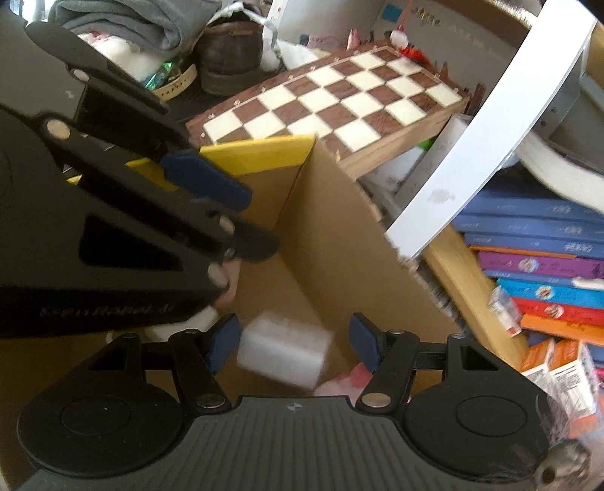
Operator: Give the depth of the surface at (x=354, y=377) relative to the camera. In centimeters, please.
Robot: 14.1 cm.
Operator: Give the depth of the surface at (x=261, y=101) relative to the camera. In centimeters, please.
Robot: 26.1 cm.
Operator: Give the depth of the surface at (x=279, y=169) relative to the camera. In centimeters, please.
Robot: 18.1 cm.
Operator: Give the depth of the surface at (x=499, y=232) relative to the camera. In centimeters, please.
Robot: 25.4 cm.
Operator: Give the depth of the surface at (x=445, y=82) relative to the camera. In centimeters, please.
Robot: 24.4 cm.
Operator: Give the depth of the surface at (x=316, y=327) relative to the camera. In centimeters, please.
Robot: 22.6 cm.
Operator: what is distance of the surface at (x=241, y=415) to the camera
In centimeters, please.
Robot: 5.0 cm.
